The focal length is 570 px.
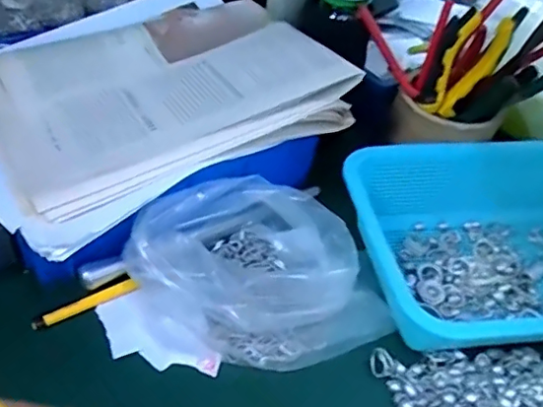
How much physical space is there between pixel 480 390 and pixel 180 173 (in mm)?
266

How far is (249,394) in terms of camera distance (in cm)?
42.0

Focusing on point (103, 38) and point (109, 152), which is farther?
point (103, 38)

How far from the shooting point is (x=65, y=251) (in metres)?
0.370

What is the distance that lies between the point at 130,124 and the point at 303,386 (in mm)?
238

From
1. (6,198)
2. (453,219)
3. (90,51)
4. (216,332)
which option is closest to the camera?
(6,198)

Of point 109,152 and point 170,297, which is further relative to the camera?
point 170,297

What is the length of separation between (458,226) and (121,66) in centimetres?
34.7

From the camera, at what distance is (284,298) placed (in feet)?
1.404

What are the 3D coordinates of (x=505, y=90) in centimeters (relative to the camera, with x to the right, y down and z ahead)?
(19.7, -9.6, 49.6)

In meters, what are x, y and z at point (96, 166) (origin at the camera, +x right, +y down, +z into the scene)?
(-0.126, -0.027, 0.399)

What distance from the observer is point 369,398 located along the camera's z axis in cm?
42.2

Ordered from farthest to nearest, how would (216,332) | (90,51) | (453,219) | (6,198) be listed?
1. (453,219)
2. (90,51)
3. (216,332)
4. (6,198)

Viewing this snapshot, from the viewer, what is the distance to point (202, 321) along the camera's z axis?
0.439 metres

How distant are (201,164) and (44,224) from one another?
0.120m

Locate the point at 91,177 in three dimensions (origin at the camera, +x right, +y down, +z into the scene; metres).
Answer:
(-0.127, -0.018, 0.393)

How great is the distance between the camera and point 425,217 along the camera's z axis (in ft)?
1.807

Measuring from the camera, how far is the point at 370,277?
500mm

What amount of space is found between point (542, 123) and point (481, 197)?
0.090 meters

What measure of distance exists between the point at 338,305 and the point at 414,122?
0.669 ft

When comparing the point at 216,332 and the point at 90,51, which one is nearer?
the point at 216,332

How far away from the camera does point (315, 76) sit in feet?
1.518

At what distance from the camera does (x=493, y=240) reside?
21.48 inches
